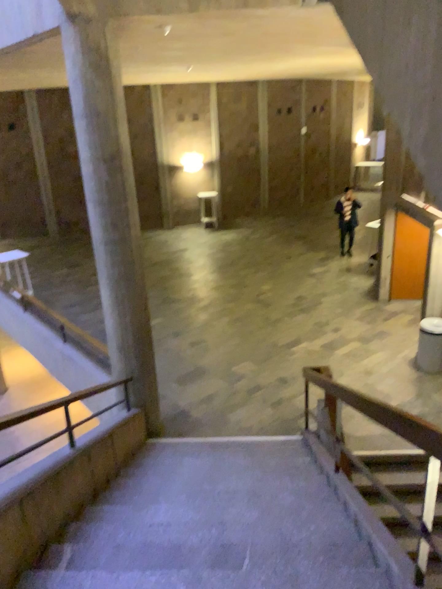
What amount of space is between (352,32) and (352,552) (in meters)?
3.70

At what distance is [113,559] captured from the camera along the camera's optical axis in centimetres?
267

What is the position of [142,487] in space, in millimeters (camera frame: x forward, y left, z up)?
(3859, 609, -1576)

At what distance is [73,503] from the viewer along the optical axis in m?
3.39

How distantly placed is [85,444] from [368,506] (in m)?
2.04

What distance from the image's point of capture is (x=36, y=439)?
3150 mm

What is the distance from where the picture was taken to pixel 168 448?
4969mm

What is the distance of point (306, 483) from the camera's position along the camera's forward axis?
154 inches

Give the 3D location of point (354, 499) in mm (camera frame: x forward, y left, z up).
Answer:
(3328, -914, -1437)

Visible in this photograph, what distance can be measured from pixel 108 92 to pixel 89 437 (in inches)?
131

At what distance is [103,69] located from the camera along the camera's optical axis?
15.8ft

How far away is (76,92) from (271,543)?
4219mm

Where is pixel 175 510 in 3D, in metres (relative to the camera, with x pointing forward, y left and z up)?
(3.37, 0.31, -1.53)

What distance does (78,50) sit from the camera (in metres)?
4.62

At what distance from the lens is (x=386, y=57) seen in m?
2.95

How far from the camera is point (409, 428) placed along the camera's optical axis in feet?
7.38

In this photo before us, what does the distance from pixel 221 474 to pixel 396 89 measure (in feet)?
10.4
